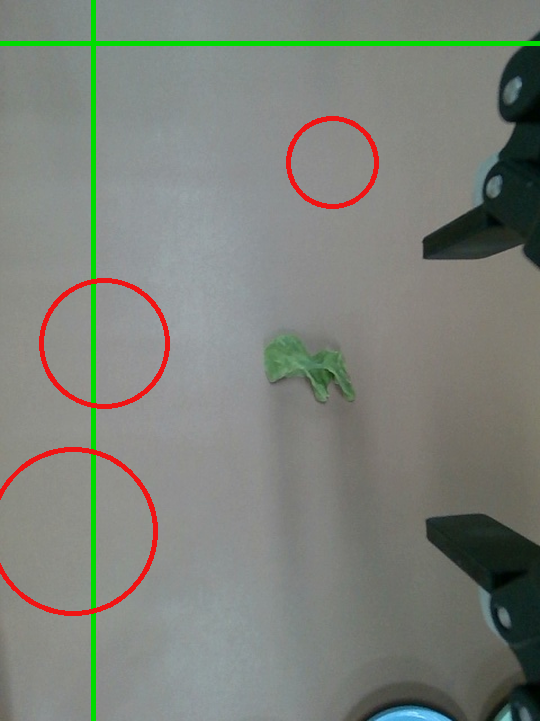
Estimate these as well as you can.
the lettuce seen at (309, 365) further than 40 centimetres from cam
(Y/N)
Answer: Y
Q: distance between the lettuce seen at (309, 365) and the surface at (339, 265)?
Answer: The distance is about 14.1 centimetres.
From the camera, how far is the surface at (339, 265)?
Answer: Somewhere near 58.3 centimetres.
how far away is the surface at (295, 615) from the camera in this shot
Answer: Somewhere near 58.1 centimetres.
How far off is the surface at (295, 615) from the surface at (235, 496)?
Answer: 18.3 centimetres or so.
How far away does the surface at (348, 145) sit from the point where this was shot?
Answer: The depth is 58.2 centimetres.
